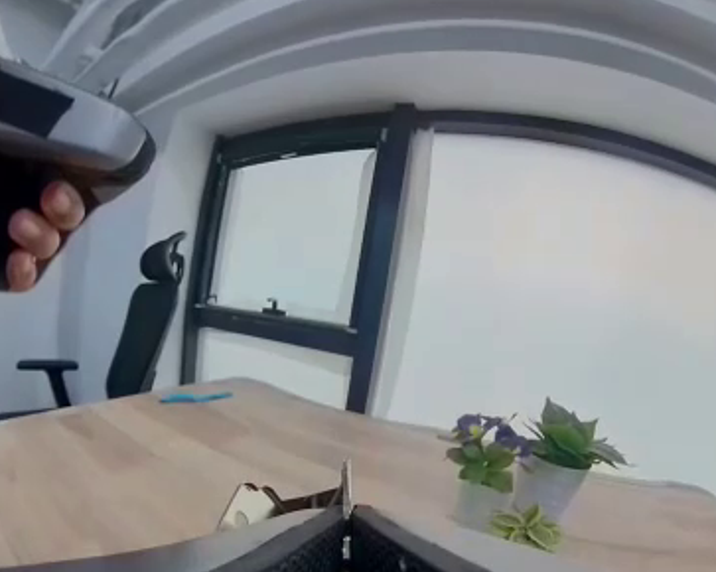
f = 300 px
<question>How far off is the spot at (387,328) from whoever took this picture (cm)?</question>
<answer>105.8 cm</answer>
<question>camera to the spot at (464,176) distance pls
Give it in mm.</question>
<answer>1073 mm</answer>
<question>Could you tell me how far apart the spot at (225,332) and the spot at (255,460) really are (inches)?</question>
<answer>39.9 in</answer>
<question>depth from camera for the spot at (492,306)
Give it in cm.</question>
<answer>97.4 cm</answer>
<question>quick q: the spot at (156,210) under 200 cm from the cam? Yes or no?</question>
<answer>yes</answer>
